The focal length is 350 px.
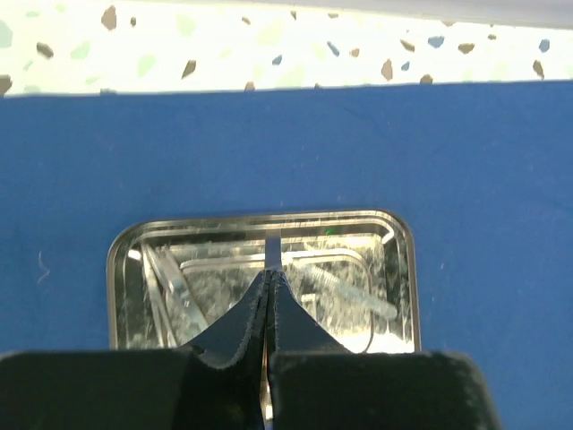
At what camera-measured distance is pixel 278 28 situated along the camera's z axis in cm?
30.1

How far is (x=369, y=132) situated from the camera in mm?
304

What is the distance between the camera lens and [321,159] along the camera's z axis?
0.970ft

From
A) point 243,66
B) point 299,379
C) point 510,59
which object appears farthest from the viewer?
point 510,59

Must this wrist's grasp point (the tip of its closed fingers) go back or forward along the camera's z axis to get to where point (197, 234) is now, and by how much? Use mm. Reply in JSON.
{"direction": "forward", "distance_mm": 126}

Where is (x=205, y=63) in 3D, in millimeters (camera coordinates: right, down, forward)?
(-72, -128, 288)

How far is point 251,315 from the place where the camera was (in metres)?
0.095

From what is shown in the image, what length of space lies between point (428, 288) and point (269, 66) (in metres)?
0.238

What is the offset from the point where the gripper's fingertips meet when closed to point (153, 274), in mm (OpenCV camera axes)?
(-99, 19, 119)

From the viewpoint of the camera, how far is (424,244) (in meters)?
0.309

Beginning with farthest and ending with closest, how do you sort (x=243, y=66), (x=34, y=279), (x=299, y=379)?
1. (x=243, y=66)
2. (x=34, y=279)
3. (x=299, y=379)

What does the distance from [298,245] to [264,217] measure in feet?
0.122

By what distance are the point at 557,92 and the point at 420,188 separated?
0.597ft

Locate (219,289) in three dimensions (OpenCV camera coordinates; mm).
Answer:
(-58, 57, 277)

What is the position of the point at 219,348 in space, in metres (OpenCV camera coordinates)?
(-0.015, 0.027, 0.073)

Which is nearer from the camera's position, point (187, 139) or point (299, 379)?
point (299, 379)

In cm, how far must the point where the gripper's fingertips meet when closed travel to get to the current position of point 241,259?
13.8

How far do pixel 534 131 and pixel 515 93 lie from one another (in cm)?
4.1

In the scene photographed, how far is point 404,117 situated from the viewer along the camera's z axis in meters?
0.311

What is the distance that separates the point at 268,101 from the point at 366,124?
0.287 ft

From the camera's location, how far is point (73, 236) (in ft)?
0.852

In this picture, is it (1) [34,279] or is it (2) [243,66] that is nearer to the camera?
(1) [34,279]

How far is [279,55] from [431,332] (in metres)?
0.277

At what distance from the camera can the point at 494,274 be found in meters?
0.320

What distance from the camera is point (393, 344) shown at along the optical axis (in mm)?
300

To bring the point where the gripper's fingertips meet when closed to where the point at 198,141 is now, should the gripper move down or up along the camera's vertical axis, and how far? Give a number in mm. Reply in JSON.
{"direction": "up", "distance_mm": 86}
